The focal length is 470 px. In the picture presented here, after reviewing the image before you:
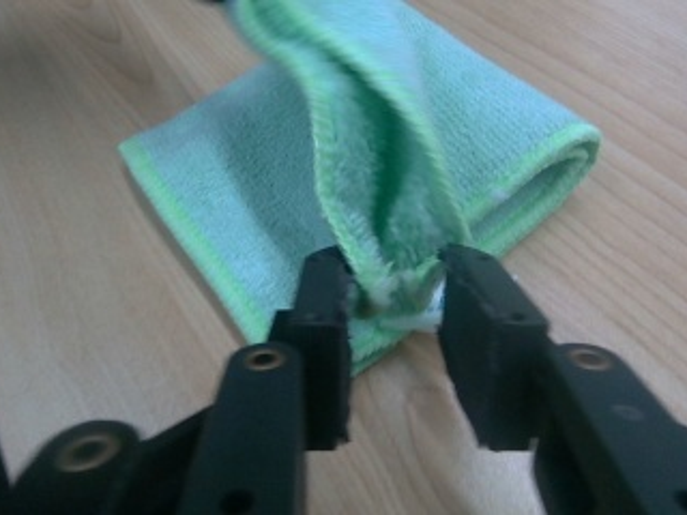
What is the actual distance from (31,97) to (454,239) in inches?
8.19

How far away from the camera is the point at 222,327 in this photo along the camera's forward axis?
0.14m

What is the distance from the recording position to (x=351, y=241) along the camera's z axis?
97 mm

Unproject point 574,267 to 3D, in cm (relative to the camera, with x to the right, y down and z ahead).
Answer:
(7.0, 0.3, 13.9)

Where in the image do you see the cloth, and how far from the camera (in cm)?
(417, 119), 9.0 cm

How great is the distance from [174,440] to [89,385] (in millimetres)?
97

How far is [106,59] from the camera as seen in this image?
0.715ft

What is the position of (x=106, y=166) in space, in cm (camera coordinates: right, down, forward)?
(-9.2, -3.6, 18.3)

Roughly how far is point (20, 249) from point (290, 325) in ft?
0.47

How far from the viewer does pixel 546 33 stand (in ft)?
0.63

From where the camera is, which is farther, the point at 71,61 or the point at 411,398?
the point at 71,61

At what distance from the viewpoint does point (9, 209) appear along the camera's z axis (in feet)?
0.59

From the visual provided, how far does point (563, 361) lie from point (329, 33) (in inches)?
2.72

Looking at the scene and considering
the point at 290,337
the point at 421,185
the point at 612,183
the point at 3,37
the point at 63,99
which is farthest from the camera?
the point at 3,37

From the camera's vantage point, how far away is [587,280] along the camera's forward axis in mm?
136

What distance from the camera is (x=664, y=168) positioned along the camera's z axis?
15.2 cm

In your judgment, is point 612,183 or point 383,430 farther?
point 612,183

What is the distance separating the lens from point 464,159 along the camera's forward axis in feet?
0.37
